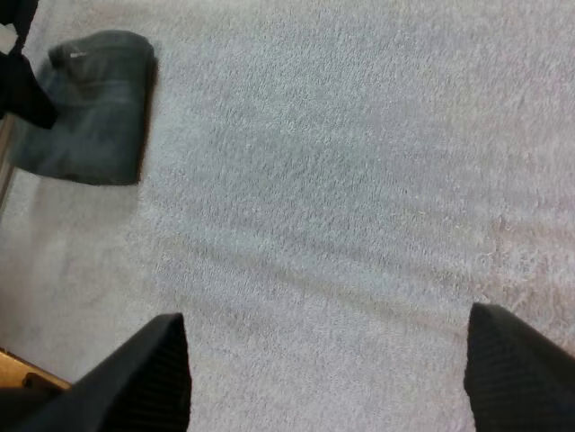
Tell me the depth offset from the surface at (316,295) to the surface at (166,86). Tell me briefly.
Depth difference is 5.6 inches.
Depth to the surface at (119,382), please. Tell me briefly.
3.3 inches from the camera.
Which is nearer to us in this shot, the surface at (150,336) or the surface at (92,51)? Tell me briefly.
The surface at (150,336) is nearer.
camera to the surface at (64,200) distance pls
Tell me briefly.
23.0 inches.
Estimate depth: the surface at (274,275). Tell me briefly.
The surface at (274,275) sits about 16.9 inches away.
